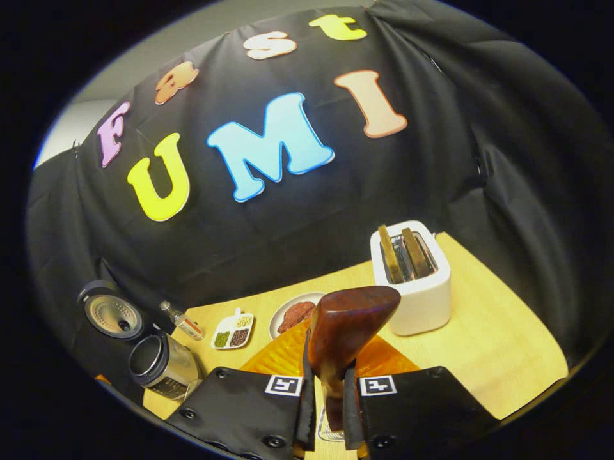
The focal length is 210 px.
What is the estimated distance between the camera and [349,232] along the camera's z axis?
2.199ft

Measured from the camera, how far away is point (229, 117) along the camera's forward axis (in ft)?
1.825

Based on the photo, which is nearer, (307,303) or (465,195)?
(307,303)

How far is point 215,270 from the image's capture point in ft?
2.424

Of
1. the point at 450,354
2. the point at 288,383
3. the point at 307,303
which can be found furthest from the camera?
the point at 307,303

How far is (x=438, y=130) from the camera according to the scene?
54.2cm

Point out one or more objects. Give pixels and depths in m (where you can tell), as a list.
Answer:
- small bottle [182, 321]: 0.527 m
- wooden spoon [344, 332]: 0.067 m
- holder [414, 281]: 0.260 m
- cooker [162, 364]

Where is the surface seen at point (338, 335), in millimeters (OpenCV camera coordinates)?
(11, 46, 68)

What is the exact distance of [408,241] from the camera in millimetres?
318

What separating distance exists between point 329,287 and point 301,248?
187mm

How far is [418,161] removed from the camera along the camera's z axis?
0.601 m

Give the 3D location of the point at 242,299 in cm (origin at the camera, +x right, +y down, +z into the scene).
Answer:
(-25.2, 29.7, 72.0)

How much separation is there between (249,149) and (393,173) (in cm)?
47.5

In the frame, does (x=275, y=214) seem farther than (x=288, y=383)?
Yes

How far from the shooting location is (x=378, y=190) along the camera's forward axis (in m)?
0.627

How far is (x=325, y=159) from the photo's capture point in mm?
599

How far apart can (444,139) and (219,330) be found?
1.086 m

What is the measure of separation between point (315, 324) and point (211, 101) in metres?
0.808
